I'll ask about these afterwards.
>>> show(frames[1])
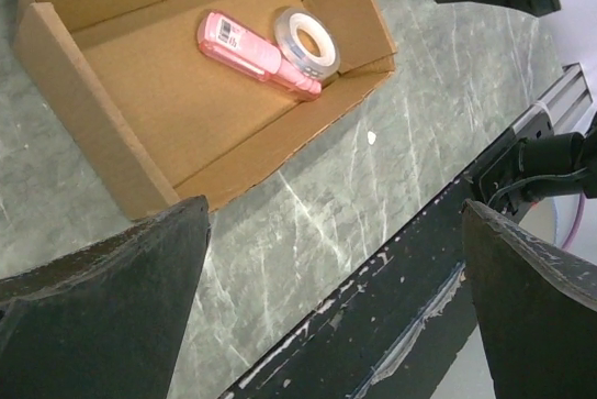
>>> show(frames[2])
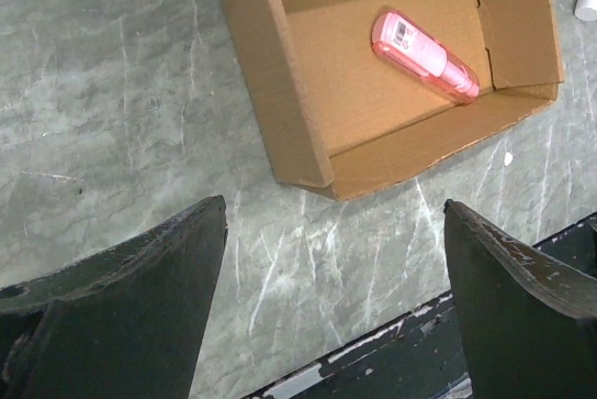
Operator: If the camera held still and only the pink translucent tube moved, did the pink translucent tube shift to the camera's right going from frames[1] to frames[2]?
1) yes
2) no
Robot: 1
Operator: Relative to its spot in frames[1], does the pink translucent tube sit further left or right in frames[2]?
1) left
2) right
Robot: 2
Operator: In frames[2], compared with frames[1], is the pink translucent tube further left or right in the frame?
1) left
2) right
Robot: 2
